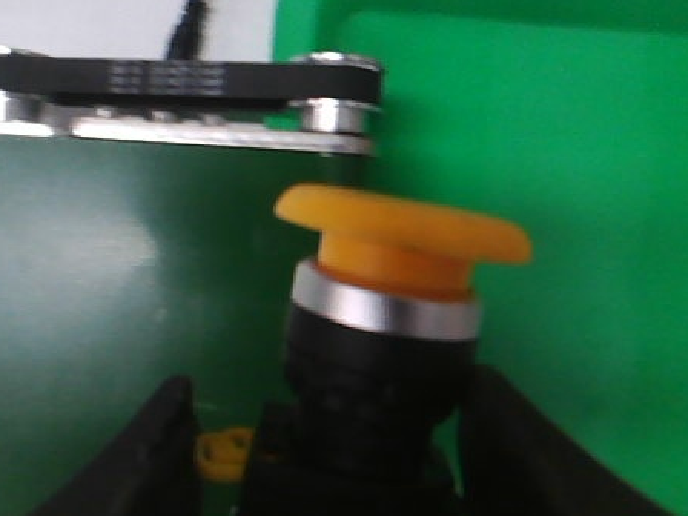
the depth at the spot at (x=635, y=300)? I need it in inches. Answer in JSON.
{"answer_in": 11.4}
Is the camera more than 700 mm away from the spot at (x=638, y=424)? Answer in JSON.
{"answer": false}
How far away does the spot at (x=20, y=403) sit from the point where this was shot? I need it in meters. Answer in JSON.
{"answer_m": 0.191}
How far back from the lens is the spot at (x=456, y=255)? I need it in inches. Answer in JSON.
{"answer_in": 4.5}
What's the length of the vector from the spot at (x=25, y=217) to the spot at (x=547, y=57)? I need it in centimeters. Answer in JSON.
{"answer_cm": 19.2}
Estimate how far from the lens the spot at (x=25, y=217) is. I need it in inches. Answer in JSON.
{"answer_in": 7.5}
